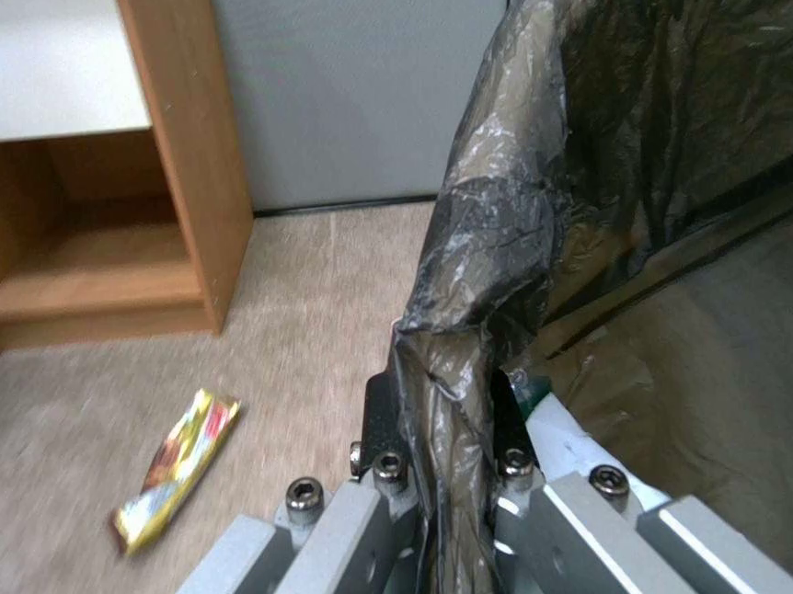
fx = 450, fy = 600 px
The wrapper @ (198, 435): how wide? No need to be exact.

Approximately 5 centimetres

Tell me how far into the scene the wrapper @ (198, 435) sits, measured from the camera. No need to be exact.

Approximately 54 centimetres

